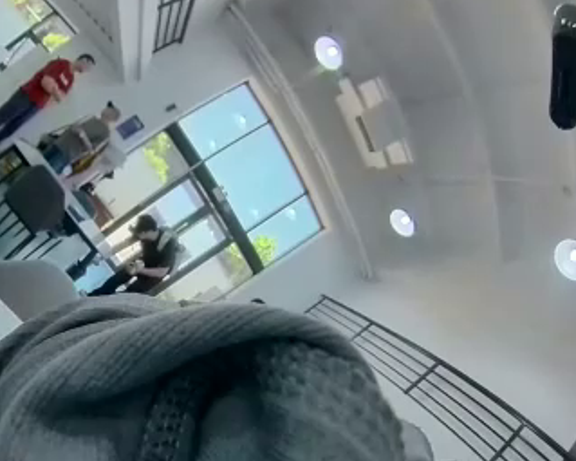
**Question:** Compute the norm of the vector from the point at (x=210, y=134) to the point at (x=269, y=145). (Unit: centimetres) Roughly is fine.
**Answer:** ~128 centimetres.

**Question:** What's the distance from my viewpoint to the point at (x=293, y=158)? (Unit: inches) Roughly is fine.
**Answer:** ~245 inches.

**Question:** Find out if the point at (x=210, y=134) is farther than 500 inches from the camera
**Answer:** No.

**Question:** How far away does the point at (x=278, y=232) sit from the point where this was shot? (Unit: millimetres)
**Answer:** ~6298 millimetres.

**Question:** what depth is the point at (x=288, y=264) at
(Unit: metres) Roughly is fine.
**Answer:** ~6.24 metres.

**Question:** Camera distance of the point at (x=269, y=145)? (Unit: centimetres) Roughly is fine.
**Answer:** ~615 centimetres.

